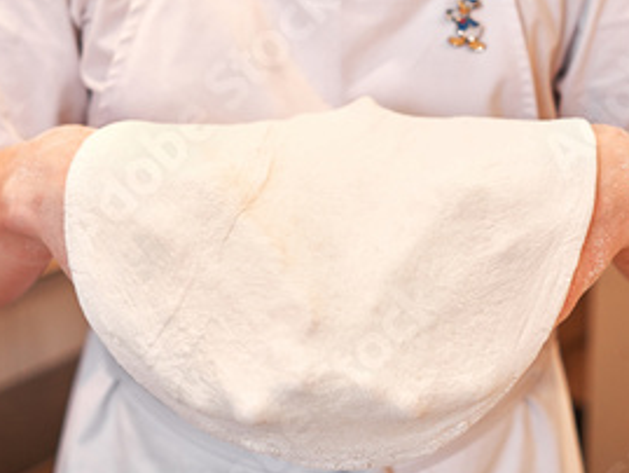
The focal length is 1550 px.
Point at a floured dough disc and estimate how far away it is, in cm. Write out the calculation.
Pixel: (328, 270)
Edges: (75, 279), (576, 261)
Apparent span = sqrt((576 - 75)**2 + (279 - 261)**2) = 501 px
Physical span ~ 31.0 cm
Depth = focal length * physical span / apparent span = 1550 * 31.0 / 501 = 95.9 cm
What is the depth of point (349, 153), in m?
0.981
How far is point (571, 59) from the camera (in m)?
1.179
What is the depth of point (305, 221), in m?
0.959
